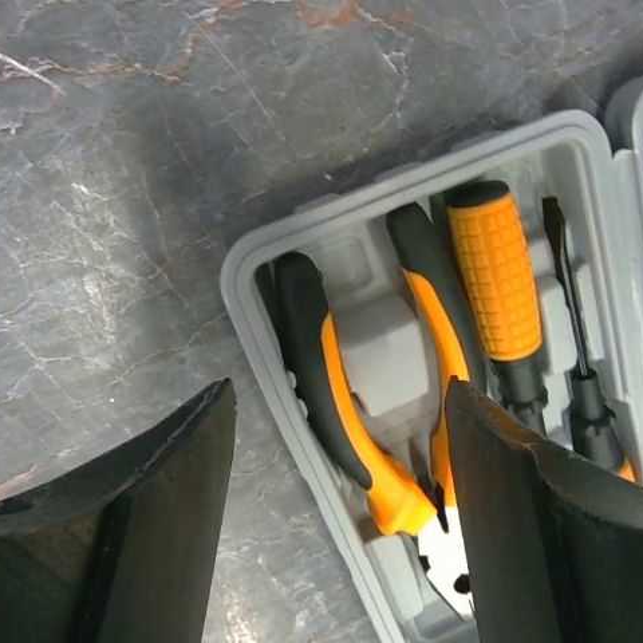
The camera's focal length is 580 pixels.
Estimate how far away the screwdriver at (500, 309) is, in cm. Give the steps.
Physical size ≈ 1.9 cm
Edges: (475, 316), (536, 300)
Apparent size = sqrt((536 - 475)^2 + (316 - 300)^2) = 63 px
Distance from the camera = focal length * physical size / apparent size = 580 * 1.9 / 63 = 17.5 cm
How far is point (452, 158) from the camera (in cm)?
16.9
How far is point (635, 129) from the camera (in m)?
0.181
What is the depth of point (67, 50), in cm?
14.9
